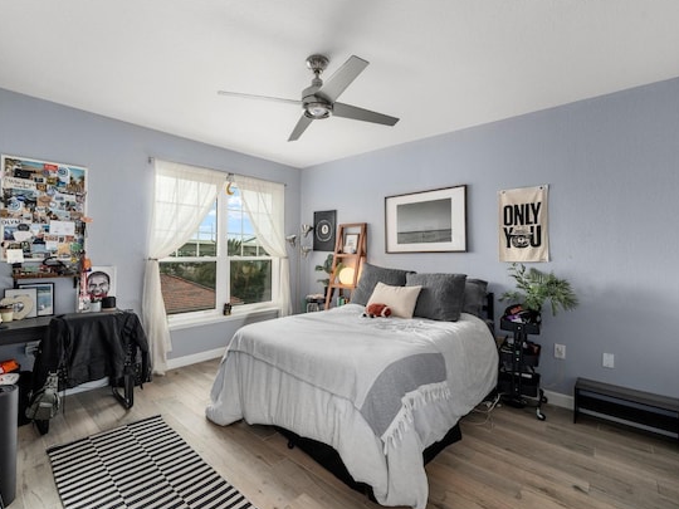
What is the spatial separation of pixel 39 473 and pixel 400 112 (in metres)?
3.64

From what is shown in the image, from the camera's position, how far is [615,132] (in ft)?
9.01

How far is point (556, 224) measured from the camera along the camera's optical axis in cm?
302

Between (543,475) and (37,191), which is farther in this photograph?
(37,191)

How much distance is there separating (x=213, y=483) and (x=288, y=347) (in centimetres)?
83

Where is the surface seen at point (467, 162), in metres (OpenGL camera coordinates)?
(1.31, 0.95, -3.54)

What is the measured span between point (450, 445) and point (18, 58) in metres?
3.90

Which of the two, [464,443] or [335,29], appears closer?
[335,29]

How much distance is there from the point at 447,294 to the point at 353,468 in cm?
173

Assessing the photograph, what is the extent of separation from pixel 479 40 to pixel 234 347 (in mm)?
2620

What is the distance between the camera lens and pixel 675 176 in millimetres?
2530

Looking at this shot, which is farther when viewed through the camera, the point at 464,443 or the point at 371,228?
the point at 371,228

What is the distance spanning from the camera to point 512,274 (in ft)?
10.6

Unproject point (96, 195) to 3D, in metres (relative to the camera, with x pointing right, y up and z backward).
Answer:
(-2.28, 0.55, -3.17)

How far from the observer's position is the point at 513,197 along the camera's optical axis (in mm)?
3228

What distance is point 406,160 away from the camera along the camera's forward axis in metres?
4.02

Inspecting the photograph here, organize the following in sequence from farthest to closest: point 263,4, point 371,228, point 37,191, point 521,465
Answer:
1. point 371,228
2. point 37,191
3. point 521,465
4. point 263,4

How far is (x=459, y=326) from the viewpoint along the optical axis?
2768 mm

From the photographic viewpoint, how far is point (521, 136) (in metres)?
3.20

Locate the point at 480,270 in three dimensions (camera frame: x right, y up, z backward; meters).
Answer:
(1.41, -0.16, -3.45)

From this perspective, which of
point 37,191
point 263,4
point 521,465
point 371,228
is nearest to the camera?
point 263,4

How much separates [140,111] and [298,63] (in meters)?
1.74

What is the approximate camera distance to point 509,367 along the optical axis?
3074 millimetres
